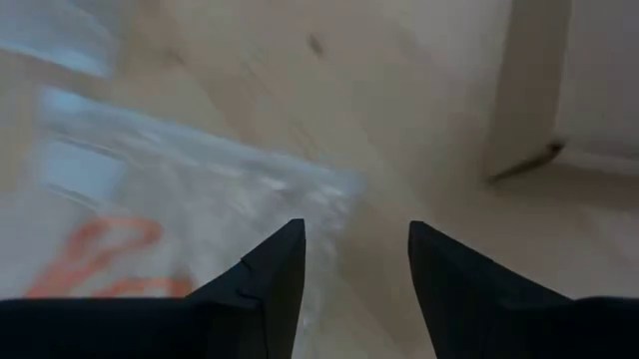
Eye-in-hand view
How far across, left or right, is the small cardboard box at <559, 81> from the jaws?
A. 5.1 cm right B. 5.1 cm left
A.
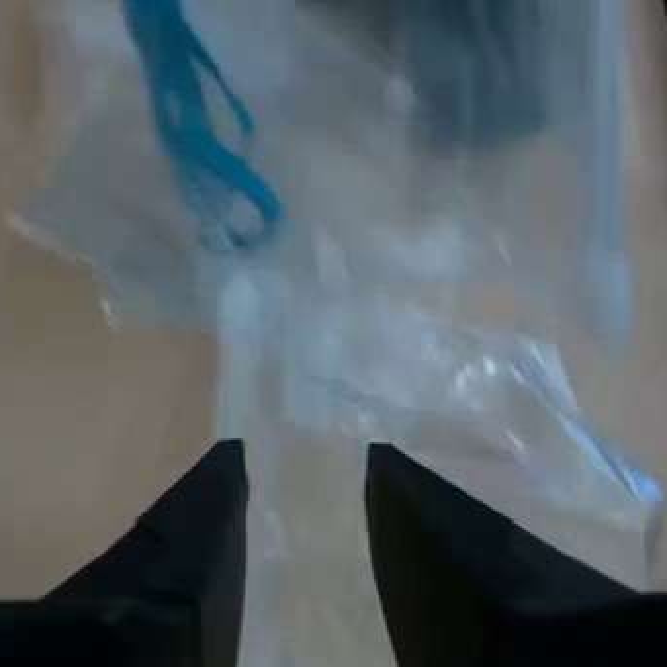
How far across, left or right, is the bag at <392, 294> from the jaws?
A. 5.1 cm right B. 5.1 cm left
A.
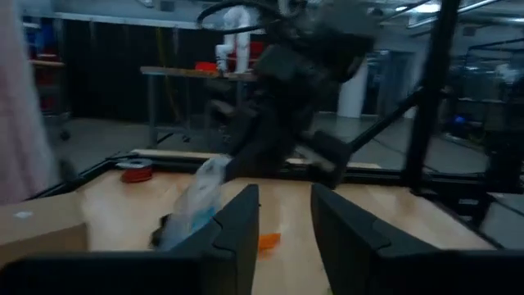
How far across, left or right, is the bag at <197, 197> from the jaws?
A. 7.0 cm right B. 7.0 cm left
B.
